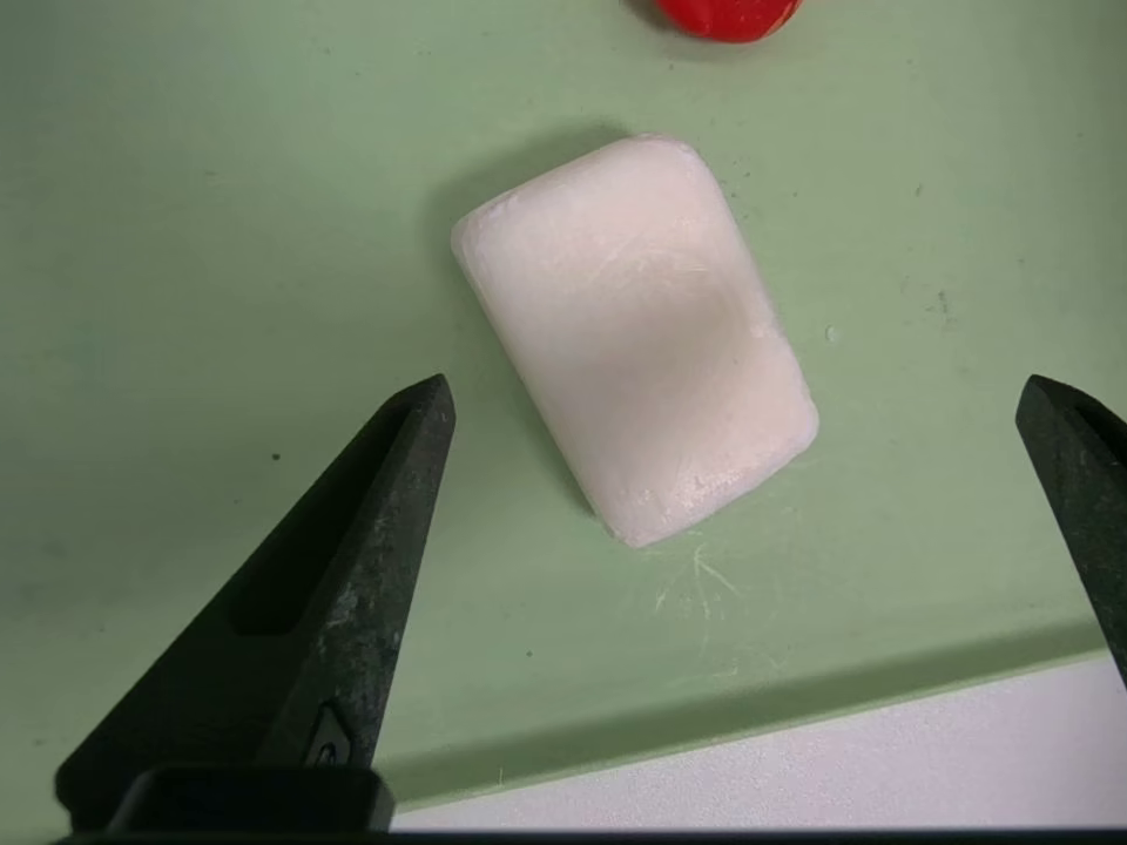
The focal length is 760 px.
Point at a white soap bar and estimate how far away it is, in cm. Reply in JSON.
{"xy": [605, 259], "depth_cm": 17.3}
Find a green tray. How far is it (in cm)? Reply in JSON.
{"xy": [213, 162], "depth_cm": 17.1}
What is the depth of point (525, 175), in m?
0.192
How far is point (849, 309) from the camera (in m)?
0.221
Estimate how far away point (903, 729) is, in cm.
23.6
